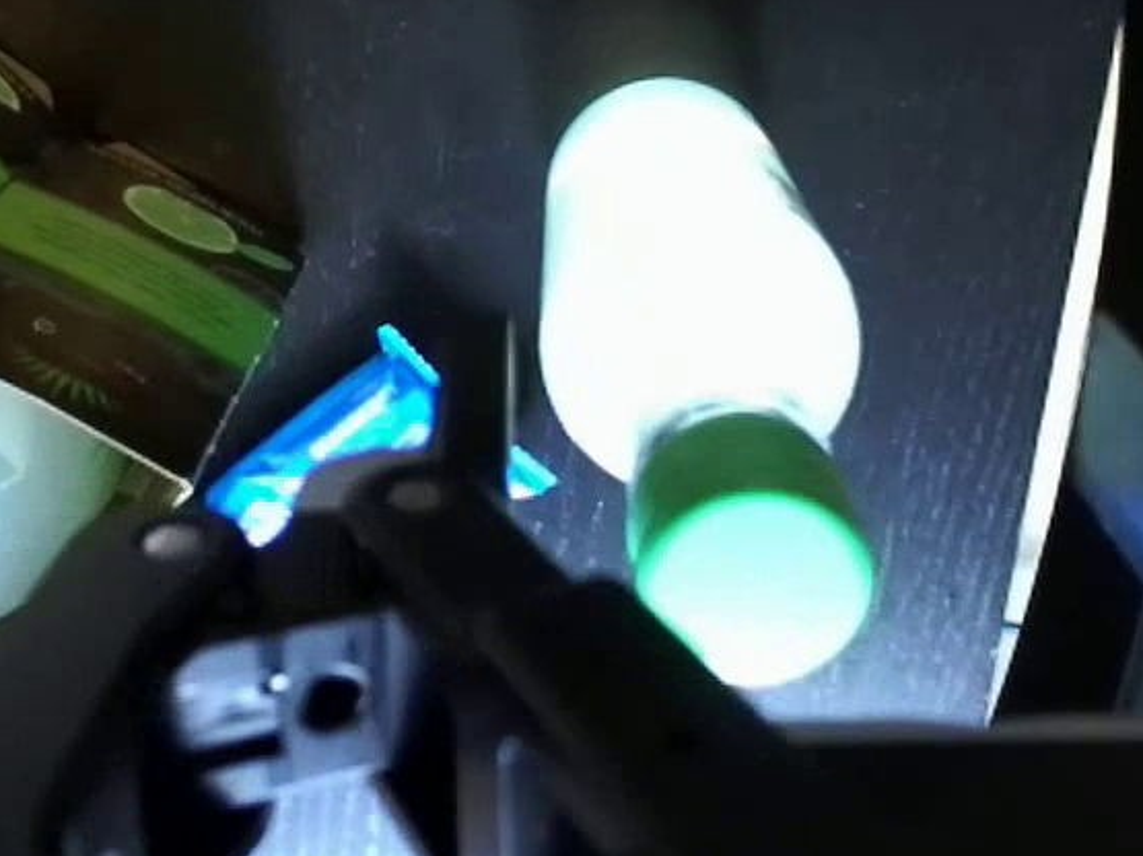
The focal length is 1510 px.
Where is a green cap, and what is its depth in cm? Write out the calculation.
Location: (756, 562)
Opposite edges: (695, 425), (797, 676)
Apparent size = √((797 − 695)² + (676 − 425)²) = 271 px
Actual size ≈ 2.9 cm
Depth = focal length × actual size / apparent size = 1510 × 2.9 / 271 = 16.2 cm
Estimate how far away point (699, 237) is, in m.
0.22
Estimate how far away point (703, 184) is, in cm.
24.3
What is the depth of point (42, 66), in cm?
31.6
